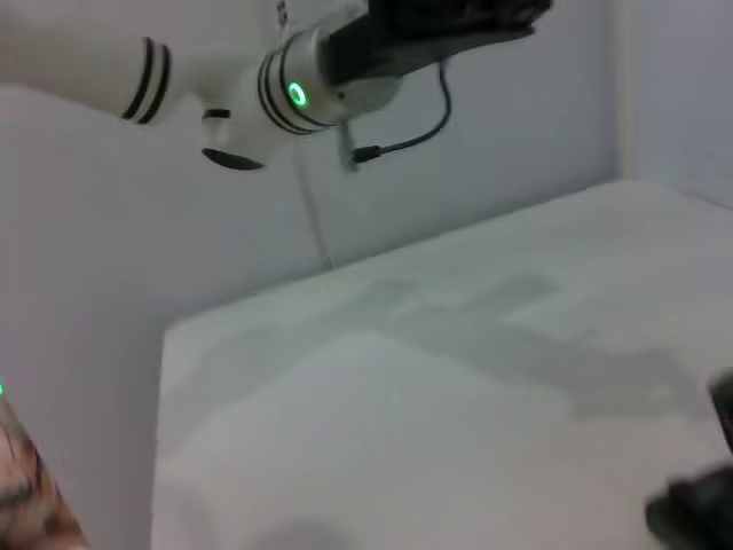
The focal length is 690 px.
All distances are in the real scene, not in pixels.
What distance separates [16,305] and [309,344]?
1.170 ft

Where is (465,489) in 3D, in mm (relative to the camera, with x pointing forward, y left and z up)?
(474, -62, -145)

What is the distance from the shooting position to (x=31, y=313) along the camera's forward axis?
0.797 metres

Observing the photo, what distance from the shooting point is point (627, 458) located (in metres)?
0.463

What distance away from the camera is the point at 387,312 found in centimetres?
70.8

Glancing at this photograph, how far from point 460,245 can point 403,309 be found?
0.507 ft

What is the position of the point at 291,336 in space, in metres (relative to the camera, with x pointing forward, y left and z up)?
(0.707, 0.085, -0.061)

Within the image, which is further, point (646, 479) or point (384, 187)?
point (384, 187)

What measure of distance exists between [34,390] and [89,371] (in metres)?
0.066

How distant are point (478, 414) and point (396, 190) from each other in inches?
14.99

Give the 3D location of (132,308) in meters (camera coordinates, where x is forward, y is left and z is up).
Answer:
(0.825, 0.286, -0.038)

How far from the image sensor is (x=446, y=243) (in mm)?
838

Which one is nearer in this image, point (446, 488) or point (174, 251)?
point (446, 488)

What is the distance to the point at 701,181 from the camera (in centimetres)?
77.9

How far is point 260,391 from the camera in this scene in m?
0.630

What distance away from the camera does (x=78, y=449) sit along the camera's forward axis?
0.881 meters

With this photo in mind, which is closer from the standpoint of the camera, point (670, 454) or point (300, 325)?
point (670, 454)

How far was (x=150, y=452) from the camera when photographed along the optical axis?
2.966 ft

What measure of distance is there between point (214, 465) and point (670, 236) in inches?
19.90

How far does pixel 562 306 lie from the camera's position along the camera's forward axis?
640 millimetres

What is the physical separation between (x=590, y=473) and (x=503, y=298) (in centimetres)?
24.6
